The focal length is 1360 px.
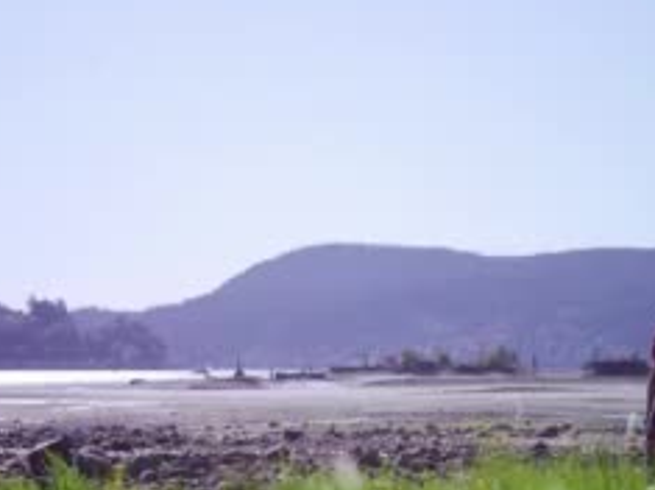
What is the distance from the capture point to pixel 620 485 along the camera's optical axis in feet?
22.1

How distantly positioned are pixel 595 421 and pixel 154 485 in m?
18.7

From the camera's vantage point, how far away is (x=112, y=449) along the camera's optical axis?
73.1 feet

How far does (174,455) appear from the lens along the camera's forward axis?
66.7ft

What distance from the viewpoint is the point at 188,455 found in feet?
66.5

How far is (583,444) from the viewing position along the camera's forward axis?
74.3ft

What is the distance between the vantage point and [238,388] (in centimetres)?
7121

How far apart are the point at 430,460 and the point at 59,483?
11818mm

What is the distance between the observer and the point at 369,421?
33.2 m

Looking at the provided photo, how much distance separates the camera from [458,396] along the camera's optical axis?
5100cm

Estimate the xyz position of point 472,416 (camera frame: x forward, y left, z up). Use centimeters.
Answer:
(3482, -375, -443)

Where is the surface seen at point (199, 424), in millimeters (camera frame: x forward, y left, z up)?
(32437, 3072, -4318)

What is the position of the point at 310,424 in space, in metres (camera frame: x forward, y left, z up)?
(32.13, 0.40, -4.28)

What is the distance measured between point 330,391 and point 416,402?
1708 centimetres

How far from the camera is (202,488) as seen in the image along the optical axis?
14.1 meters
